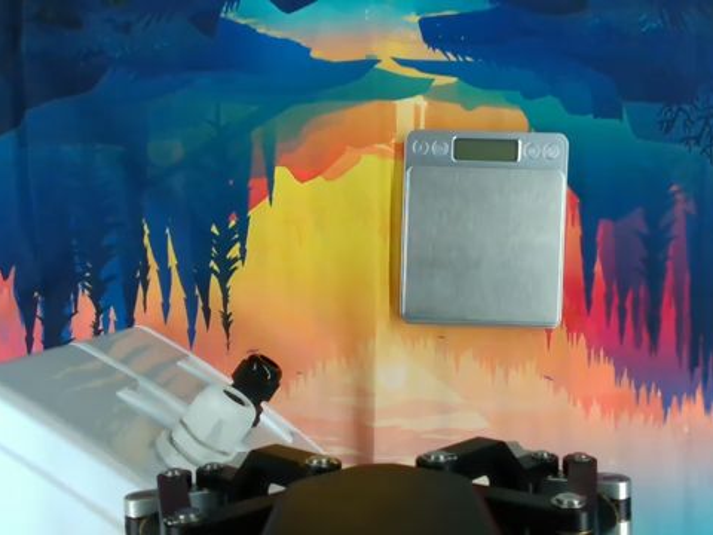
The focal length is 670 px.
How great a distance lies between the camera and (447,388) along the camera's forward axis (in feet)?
1.51

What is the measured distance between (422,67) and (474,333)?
0.604ft

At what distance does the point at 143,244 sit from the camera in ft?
1.52

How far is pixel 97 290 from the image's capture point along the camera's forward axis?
1.525ft

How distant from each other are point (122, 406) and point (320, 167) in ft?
0.70

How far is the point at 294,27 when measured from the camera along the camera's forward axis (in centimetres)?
45.6

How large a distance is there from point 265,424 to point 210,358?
6.8 centimetres

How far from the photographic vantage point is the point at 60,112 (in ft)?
1.52

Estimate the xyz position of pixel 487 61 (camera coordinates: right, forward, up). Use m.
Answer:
(0.089, 0.452, 0.139)

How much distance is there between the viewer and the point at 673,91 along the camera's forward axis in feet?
1.48

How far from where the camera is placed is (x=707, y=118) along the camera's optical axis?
45.2 centimetres

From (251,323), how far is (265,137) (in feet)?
0.41

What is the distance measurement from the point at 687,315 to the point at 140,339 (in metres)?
0.37

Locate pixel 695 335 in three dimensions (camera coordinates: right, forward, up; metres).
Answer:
(0.235, 0.456, -0.047)

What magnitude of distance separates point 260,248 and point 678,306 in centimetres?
29.0

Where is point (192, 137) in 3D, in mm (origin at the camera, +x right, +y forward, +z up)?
(-111, 460, 88)

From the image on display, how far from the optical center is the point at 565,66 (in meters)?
0.45

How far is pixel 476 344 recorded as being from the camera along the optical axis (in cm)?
45.9
